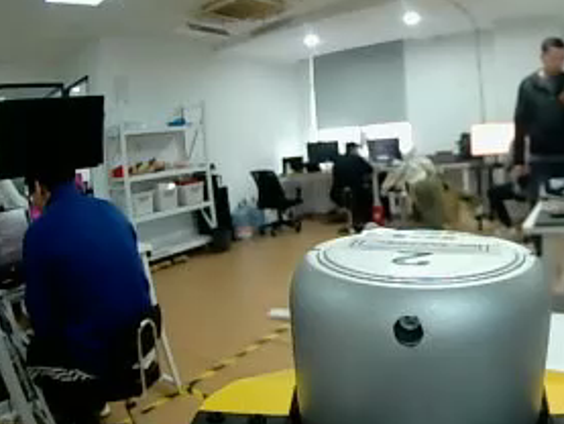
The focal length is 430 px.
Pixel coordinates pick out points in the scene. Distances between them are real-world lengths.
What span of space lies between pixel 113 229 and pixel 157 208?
3397mm

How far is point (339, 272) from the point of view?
77 millimetres

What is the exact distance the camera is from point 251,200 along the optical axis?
5.775 meters

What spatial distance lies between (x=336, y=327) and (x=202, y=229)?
526.7 cm

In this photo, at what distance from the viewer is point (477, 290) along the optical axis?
6.6 cm

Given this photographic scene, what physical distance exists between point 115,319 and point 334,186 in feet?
14.313

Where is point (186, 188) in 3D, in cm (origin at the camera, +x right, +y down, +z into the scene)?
(-113.7, -25.5, 498.7)

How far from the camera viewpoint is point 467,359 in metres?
0.064

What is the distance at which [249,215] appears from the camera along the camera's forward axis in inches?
222.80

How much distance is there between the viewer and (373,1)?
4.009 metres

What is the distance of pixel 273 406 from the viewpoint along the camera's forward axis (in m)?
0.090

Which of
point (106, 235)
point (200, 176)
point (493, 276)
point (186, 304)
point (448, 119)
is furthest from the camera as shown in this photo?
point (200, 176)

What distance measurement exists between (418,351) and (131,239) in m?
1.524

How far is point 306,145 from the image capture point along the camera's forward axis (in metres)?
6.127

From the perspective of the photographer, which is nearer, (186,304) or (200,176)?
(186,304)

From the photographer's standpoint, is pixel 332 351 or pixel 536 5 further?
pixel 536 5

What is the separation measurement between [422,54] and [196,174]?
10.358 ft

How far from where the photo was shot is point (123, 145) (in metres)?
4.273

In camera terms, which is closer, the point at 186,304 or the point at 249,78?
the point at 186,304

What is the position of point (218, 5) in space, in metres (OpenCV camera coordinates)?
(-0.760, -2.014, 3.993)

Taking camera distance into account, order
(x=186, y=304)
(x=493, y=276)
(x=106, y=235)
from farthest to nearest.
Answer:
(x=186, y=304) > (x=106, y=235) > (x=493, y=276)

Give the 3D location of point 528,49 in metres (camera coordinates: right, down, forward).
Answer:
(2.691, -1.874, 4.050)

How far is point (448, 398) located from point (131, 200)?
184.07 inches
